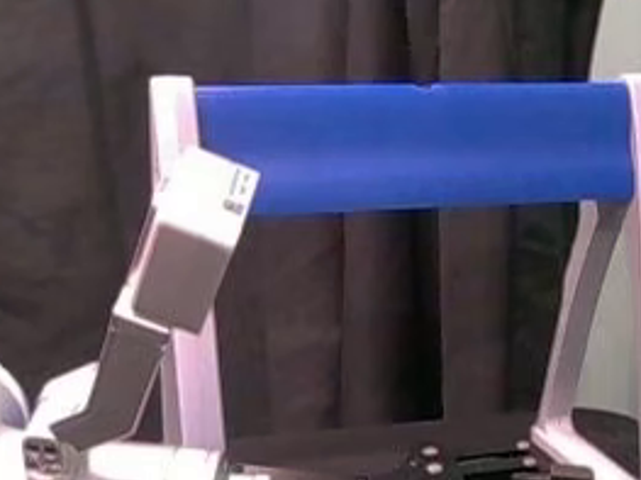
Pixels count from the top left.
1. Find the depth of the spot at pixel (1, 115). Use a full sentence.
Judging by eye, the spot at pixel (1, 115) is 115.9 cm from the camera.
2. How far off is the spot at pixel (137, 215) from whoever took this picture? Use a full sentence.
The camera is separated from the spot at pixel (137, 215) by 120.3 cm.
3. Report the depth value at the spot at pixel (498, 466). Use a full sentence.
The range from the camera to the spot at pixel (498, 466) is 39.1 cm.
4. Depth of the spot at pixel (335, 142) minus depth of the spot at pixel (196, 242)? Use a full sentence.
The depth gap between the spot at pixel (196, 242) and the farther spot at pixel (335, 142) is 26.5 cm.
